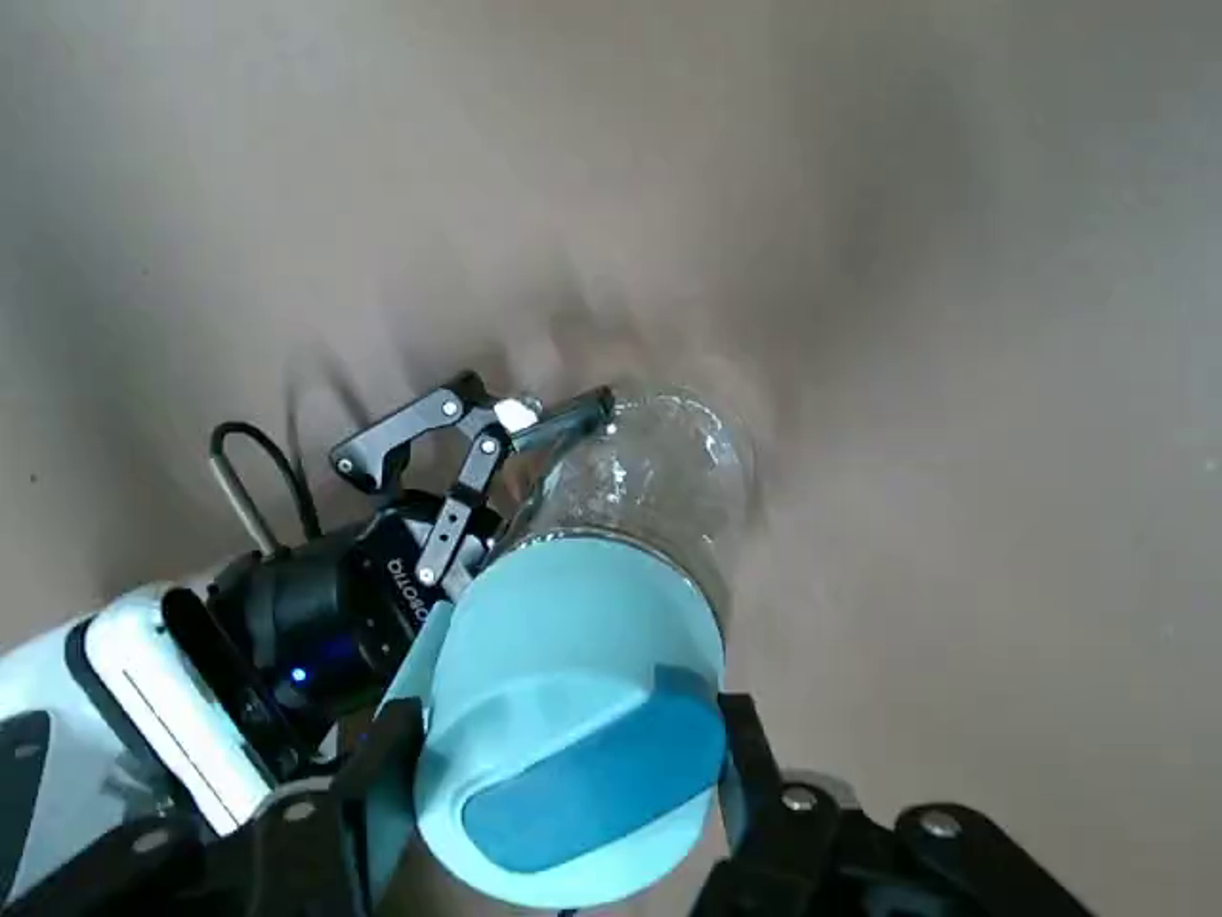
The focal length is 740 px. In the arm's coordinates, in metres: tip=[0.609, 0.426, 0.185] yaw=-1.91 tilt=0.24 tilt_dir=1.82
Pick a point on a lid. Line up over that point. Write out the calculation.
Lid: pixel (575, 640)
Going straight down, the gripper lands at: (572, 721)
Error right in the picture ≈ 0.004 m
Error up in the picture ≈ 0.024 m
Picture right, in the arm's axes = (cos(yaw), sin(yaw)) = (cos(-1.91), sin(-1.91)) = (-0.333, -0.943)
Picture up, in the arm's axes = (-sin(yaw), cos(yaw)) = (0.943, -0.333)
Move = error right × picture right + error up × picture up = 0.004 × (-0.333, -0.943) + 0.024 × (0.943, -0.333) = (0.021, -0.012) m
New position = tip + move = (0.609, 0.426) + (0.021, -0.012) = (0.630, 0.414) m
Length of the move = √(0.021² + (-0.012)²) = 0.024 m
Lined up before the move (within 0.02 m)? 0.024 ≥ 0.02, so no
